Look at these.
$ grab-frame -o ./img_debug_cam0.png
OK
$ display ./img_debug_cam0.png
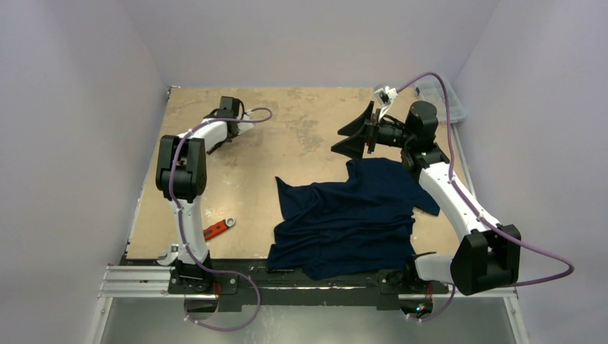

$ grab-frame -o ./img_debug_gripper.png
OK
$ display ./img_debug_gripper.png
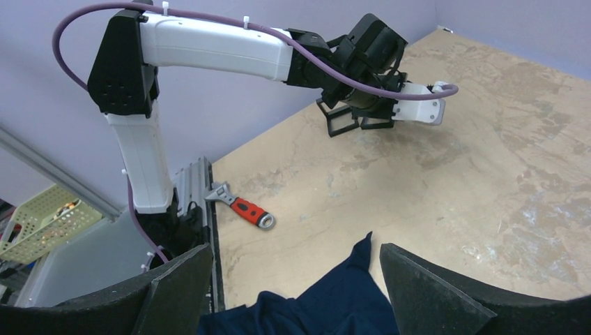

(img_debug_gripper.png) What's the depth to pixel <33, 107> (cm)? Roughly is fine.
66cm.
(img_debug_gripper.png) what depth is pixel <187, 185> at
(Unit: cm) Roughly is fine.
80cm or so.
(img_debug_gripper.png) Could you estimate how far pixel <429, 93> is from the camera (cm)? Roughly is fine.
That's 46cm.
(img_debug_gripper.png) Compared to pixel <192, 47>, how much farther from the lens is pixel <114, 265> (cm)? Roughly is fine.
Depth difference is 34cm.
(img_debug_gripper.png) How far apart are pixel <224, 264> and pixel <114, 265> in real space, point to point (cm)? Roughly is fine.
Roughly 33cm in a straight line.
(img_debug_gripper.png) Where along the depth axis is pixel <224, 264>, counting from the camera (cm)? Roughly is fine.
About 57cm.
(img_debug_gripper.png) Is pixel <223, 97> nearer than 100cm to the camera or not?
Yes
